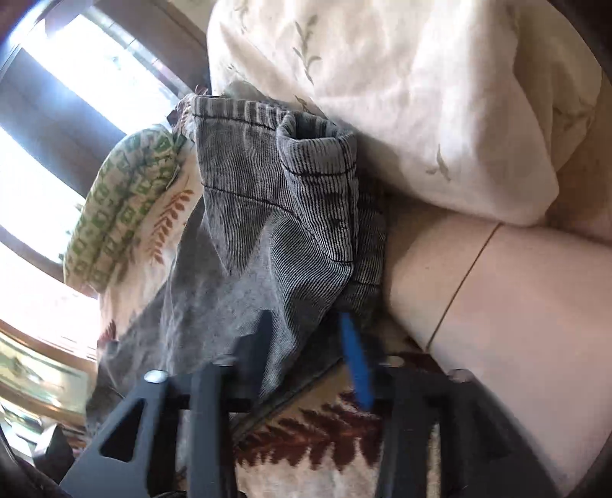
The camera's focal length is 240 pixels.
For the spot at pixel <239, 270> versus the spot at pixel <428, 426>, closer to the camera is the spot at pixel <428, 426>.
In the real scene, the spot at pixel <239, 270> and the spot at pixel <350, 116> are separated by 13 centimeters, point to point.
The distance between the lens and the spot at pixel <333, 302> is 12 centimeters.
In this photo, of the spot at pixel <232, 133> and the spot at pixel <350, 116>, the one closer to the camera is the spot at pixel <350, 116>.
The depth of the spot at pixel <343, 132> is 8 centimeters.
